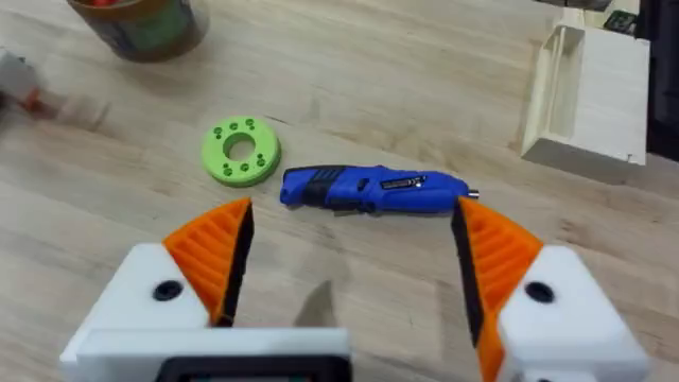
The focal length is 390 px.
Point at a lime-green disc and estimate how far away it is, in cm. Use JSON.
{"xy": [241, 152], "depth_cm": 47.1}
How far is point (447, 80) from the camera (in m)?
0.521
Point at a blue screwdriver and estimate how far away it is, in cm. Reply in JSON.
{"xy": [370, 191], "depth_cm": 41.0}
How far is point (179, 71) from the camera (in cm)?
52.1
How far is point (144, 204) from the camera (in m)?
0.446
